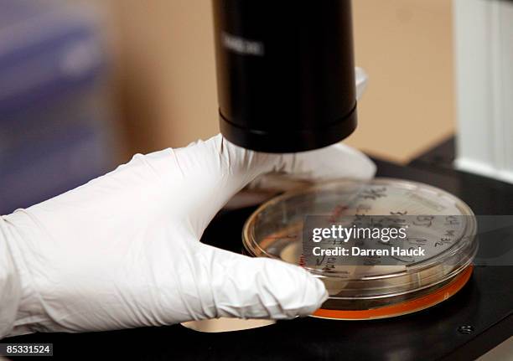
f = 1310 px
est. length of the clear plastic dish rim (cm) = 9.9
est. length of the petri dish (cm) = 9.8
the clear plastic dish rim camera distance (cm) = 53.3
